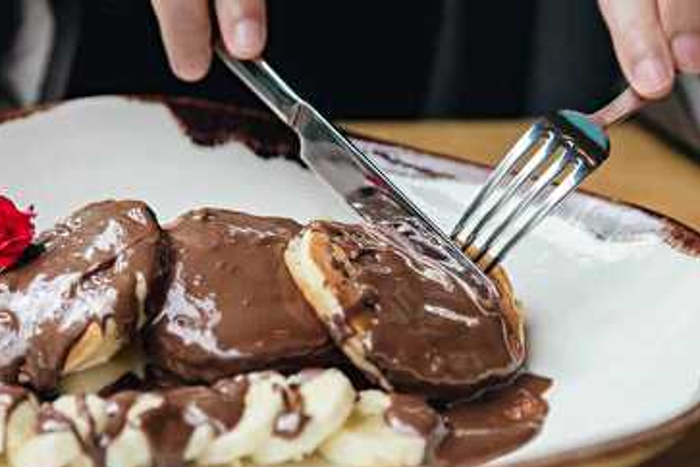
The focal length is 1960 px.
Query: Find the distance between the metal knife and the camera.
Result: Around 66.3 cm
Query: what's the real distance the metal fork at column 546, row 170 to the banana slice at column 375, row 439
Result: Around 13.1 cm
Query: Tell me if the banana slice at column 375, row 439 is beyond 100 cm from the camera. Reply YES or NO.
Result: NO
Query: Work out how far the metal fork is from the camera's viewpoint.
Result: Around 65.0 cm
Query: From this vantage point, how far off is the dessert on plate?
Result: Around 59.7 cm
